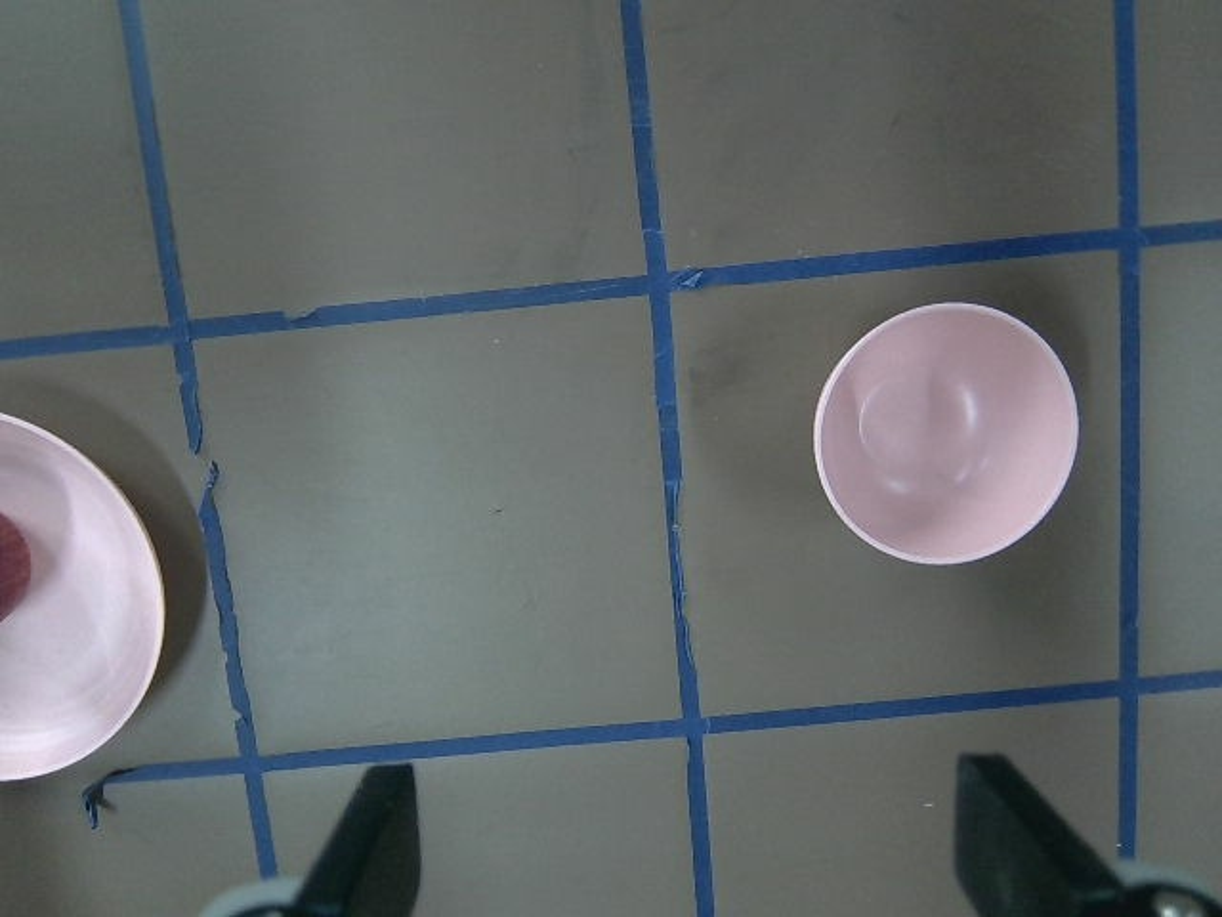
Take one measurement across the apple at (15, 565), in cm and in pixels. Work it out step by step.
Real size ≈ 4.2 cm
Opposite edges: (15, 524), (15, 606)
Size in pixels = 606 − 524 = 82 px
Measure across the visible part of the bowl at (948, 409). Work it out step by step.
Real size ≈ 11.9 cm
Opposite edges: (946, 302), (946, 562)
Size in pixels = 562 − 302 = 260 px
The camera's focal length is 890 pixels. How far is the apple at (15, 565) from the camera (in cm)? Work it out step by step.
Distance from the camera = focal length × real size ÷ size in pixels = 890 × 4.2 ÷ 82 = 45.6 cm
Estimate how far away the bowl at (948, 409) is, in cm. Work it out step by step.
Distance from the camera = focal length × real size ÷ size in pixels = 890 × 11.9 ÷ 260 = 40.7 cm
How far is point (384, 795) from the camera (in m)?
0.133
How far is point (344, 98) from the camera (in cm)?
42.9
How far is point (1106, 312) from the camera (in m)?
0.445
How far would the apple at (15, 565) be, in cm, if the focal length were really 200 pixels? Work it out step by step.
Distance from the camera = focal length × real size ÷ size in pixels = 200 × 4.2 ÷ 82 = 10.2 cm
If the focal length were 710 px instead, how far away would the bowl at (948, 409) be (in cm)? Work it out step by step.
Distance from the camera = focal length × real size ÷ size in pixels = 710 × 11.9 ÷ 260 = 32.5 cm
